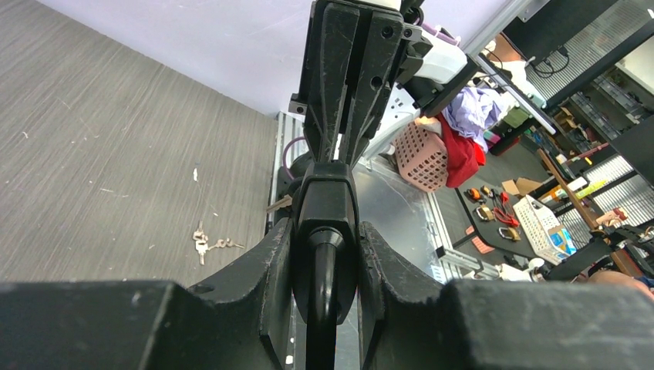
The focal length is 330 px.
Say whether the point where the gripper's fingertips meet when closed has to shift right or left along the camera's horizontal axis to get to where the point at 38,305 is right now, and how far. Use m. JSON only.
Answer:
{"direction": "left", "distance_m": 0.026}

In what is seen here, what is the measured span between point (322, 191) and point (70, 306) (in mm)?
105

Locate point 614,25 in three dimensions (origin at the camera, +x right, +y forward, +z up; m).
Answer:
(3.581, 4.113, 2.009)

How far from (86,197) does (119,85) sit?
27.6cm

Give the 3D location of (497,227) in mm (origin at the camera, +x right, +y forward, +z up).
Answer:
(672, 1309, -161)

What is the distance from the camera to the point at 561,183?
2554mm

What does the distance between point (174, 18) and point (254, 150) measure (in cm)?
32.3

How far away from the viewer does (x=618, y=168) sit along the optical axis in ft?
10.490

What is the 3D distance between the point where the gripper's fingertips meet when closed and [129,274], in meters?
0.422

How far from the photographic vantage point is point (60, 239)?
1.425ft

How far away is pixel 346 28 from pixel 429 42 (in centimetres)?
20.1

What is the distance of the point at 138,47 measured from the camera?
740 mm

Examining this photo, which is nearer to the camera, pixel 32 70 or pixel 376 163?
pixel 32 70

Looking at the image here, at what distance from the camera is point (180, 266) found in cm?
50.4

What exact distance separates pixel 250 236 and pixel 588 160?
125.67 inches

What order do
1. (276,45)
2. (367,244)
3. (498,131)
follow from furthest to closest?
1. (498,131)
2. (276,45)
3. (367,244)

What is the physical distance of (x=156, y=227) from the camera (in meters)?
0.518

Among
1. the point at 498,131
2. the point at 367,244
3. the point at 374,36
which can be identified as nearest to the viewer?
the point at 367,244

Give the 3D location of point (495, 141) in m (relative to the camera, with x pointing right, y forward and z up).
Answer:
(2.286, 4.492, 0.618)

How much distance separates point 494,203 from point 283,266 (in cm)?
151.4

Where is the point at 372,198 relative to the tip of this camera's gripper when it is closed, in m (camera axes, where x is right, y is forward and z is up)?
(0.128, 0.759, -0.013)

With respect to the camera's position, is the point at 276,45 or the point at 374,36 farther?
the point at 276,45

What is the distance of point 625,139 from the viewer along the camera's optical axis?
324.3cm

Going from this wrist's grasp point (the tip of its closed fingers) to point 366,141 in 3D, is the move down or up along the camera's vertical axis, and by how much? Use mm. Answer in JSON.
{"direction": "up", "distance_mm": 56}

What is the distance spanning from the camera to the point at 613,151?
3290 millimetres

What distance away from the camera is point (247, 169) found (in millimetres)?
709

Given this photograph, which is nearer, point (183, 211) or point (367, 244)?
point (367, 244)
